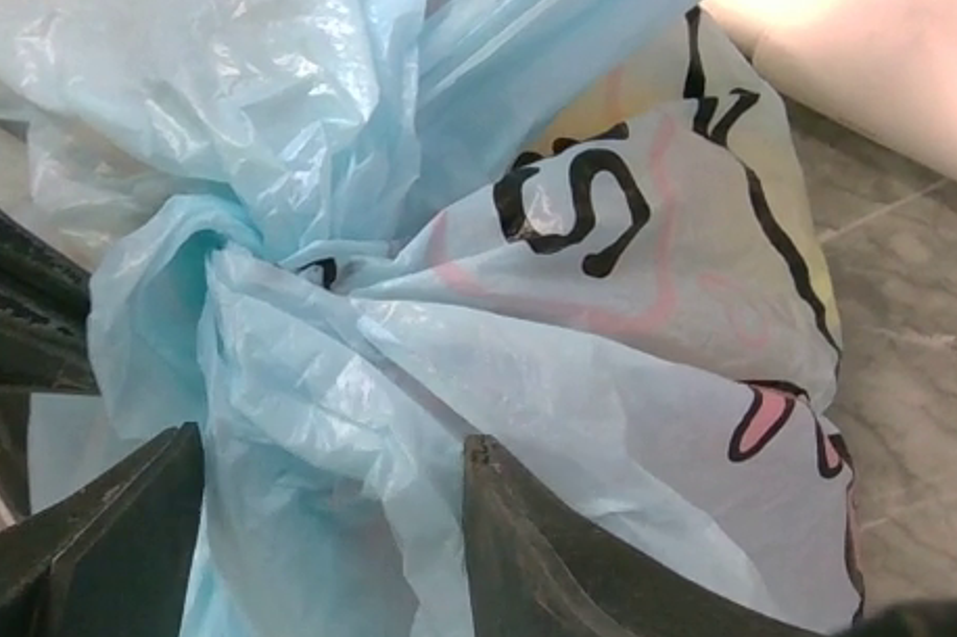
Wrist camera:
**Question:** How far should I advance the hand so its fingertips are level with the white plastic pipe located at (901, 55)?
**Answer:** about 0.114 m

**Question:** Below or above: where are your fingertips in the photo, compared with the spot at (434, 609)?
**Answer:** above

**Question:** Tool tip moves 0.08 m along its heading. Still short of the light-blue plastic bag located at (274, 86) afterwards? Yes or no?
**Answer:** no

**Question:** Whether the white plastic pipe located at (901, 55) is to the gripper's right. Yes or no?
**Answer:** yes

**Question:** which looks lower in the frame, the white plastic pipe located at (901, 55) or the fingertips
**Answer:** the fingertips

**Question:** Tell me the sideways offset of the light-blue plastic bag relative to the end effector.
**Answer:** left: 0.009 m

